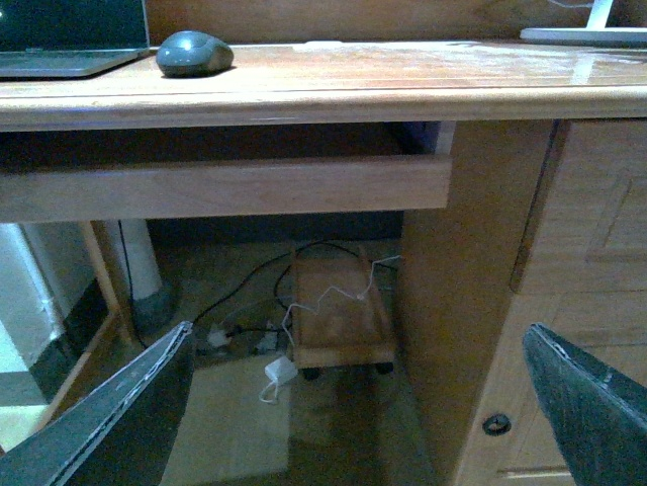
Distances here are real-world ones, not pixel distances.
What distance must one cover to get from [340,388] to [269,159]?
0.73 meters

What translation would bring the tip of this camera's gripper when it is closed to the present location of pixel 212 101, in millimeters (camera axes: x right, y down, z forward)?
(-97, -140, 222)

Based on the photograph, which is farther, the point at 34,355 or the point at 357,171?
the point at 34,355

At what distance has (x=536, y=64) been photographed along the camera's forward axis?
1.505 feet

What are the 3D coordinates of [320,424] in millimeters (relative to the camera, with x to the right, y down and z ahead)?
(-6, 391, 889)

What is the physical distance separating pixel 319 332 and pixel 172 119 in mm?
720

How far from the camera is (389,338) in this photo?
948mm

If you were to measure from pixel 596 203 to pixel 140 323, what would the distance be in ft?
3.36

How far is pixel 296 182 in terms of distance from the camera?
0.35 meters

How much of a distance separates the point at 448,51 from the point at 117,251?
84.8 cm

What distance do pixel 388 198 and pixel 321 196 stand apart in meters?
0.06

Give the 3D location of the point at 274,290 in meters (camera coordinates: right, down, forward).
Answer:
(-0.146, 0.125, 1.194)

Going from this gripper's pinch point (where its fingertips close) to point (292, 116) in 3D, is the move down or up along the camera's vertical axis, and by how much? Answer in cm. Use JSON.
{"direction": "up", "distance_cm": 12.9}

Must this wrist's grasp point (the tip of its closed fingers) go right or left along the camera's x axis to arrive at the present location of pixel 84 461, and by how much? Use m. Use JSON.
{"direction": "left", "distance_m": 0.045}

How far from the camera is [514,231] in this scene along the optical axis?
0.45 metres

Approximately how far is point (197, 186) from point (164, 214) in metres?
0.04

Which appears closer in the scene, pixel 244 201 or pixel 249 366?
pixel 244 201

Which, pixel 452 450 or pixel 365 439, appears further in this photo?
pixel 365 439

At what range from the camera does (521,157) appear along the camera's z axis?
416mm

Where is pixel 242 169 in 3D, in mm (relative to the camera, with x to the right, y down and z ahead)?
(-69, -66, 339)

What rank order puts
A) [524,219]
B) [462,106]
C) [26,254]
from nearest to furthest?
1. [462,106]
2. [524,219]
3. [26,254]

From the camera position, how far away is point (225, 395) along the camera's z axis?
3.080ft

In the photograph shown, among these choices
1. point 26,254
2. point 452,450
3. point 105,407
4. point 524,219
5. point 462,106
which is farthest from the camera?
point 26,254

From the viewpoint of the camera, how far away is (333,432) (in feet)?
2.87

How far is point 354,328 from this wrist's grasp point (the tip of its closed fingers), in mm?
894

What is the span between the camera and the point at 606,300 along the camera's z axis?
45.9 centimetres

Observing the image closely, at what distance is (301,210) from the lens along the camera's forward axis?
1.185 feet
